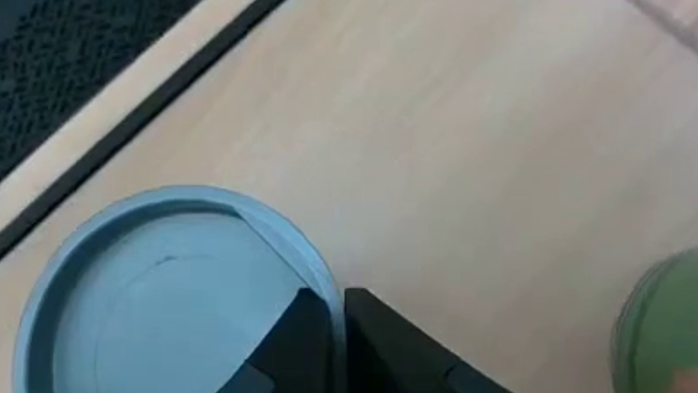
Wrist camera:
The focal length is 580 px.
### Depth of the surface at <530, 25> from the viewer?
17.3 cm

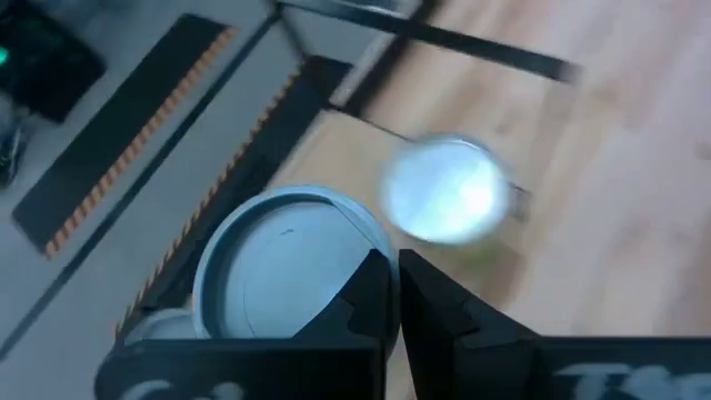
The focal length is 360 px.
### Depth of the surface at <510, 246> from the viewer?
30.2 cm

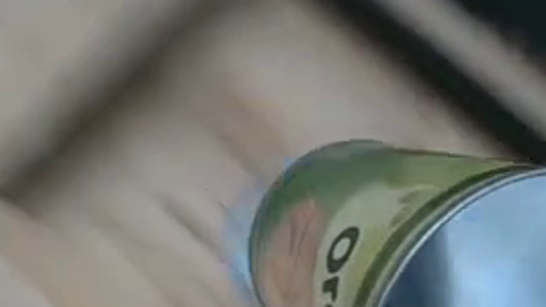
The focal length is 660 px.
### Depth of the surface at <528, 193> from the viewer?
12.9 cm

